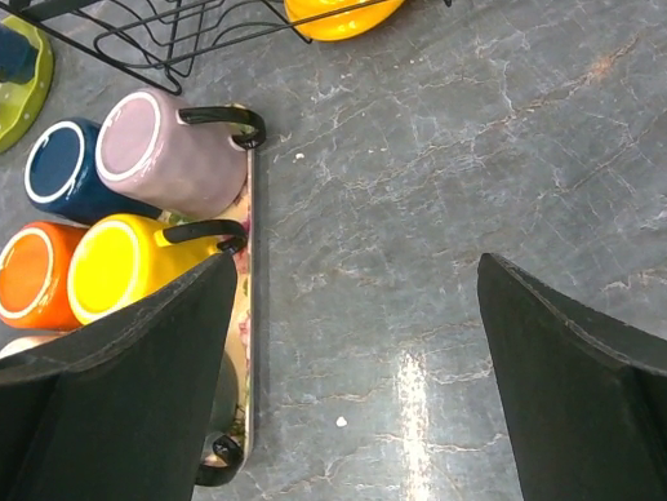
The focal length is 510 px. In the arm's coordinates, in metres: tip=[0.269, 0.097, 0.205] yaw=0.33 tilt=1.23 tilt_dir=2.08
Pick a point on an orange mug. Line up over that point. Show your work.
Orange mug: at (31, 300)
Spot straight below the gripper: (496, 317)
Offset right in the image ≈ -0.320 m
Offset up in the image ≈ 0.017 m
Image right, in the arm's axes = (cos(yaw), sin(yaw)) = (cos(0.33), sin(0.33)) = (0.946, 0.324)
Image up, in the arm's axes = (-sin(yaw), cos(yaw)) = (-0.324, 0.946)
Move = offset right × image right + offset up × image up = -0.320 × (0.946, 0.324) + 0.017 × (-0.324, 0.946) = (-0.308, -0.088) m
Goal = tip + move = (0.269, 0.097) + (-0.308, -0.088) = (-0.039, 0.009) m
Distance to move = √((-0.308)² + (-0.088)²) = 0.320 m
Already lined up (within 0.02 m)? 0.320 ≥ 0.02, so no
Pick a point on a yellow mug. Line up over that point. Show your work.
Yellow mug: at (128, 257)
Spot straight below the gripper: (496, 317)
Offset right in the image ≈ -0.225 m
Offset up in the image ≈ 0.041 m
Image right, in the arm's axes = (cos(yaw), sin(yaw)) = (cos(0.33), sin(0.33)) = (0.946, 0.324)
Image up, in the arm's axes = (-sin(yaw), cos(yaw)) = (-0.324, 0.946)
Move = offset right × image right + offset up × image up = -0.225 × (0.946, 0.324) + 0.041 × (-0.324, 0.946) = (-0.226, -0.034) m
Goal = tip + move = (0.269, 0.097) + (-0.226, -0.034) = (0.043, 0.063) m
Distance to move = √((-0.226)² + (-0.034)²) = 0.229 m
Already lined up (within 0.02 m)? 0.229 ≥ 0.02, so no
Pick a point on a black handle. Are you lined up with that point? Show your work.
Black handle: at (231, 229)
Spot straight below the gripper: (496, 317)
Offset right in the image ≈ -0.183 m
Offset up in the image ≈ 0.069 m
Image right, in the arm's axes = (cos(yaw), sin(yaw)) = (cos(0.33), sin(0.33)) = (0.946, 0.324)
Image up, in the arm's axes = (-sin(yaw), cos(yaw)) = (-0.324, 0.946)
Move = offset right × image right + offset up × image up = -0.183 × (0.946, 0.324) + 0.069 × (-0.324, 0.946) = (-0.195, 0.006) m
Goal = tip + move = (0.269, 0.097) + (-0.195, 0.006) = (0.074, 0.103) m
Distance to move = √((-0.195)² + 0.006²) = 0.195 m
Lined up (within 0.02 m)? 0.195 ≥ 0.02, so no
